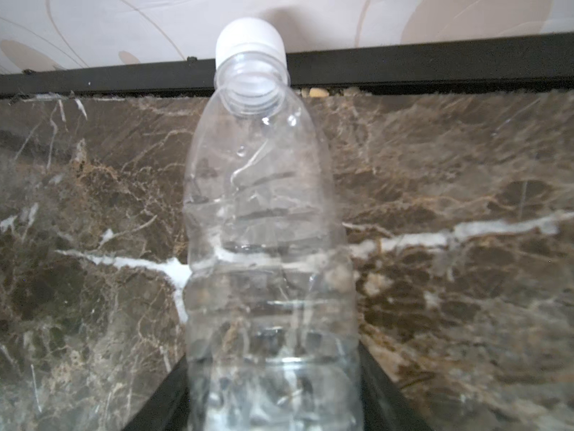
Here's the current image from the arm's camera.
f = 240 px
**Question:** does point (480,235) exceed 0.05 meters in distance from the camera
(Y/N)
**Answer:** Y

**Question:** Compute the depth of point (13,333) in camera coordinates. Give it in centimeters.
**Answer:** 15.5 centimeters

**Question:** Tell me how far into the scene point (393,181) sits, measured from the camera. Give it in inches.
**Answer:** 4.1 inches

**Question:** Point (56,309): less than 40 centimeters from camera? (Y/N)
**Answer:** Y

